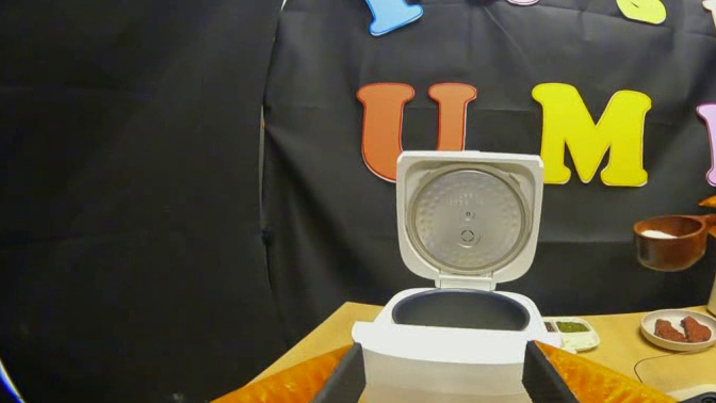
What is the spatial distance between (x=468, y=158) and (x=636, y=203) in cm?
59.4

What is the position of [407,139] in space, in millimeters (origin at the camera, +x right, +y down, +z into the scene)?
(124, -183, 860)

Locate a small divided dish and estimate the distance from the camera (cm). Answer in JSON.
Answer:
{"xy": [573, 332], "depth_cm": 53.1}

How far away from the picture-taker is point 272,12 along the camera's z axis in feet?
2.847

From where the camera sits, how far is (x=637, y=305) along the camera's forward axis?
0.666 metres

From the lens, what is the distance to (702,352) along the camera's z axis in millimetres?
317

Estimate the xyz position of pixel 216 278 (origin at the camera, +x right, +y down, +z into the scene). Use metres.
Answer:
(-0.380, 0.218, 0.815)

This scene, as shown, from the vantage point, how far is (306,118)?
2.986ft

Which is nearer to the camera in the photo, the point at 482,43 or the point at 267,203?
the point at 482,43

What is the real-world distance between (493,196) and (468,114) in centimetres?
42.0

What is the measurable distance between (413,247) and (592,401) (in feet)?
1.526

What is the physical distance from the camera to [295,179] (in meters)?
0.931

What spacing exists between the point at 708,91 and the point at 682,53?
154mm

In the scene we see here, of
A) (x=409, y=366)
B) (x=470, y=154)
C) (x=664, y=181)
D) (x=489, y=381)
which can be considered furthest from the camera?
(x=664, y=181)

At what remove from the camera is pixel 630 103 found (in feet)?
2.116

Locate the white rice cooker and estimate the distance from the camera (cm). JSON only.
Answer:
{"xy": [449, 376], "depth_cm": 25.3}

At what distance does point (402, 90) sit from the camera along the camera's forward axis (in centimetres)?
85.3

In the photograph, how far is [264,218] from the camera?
3.107 feet

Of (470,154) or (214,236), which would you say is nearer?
(470,154)

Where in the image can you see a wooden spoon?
(670, 241)
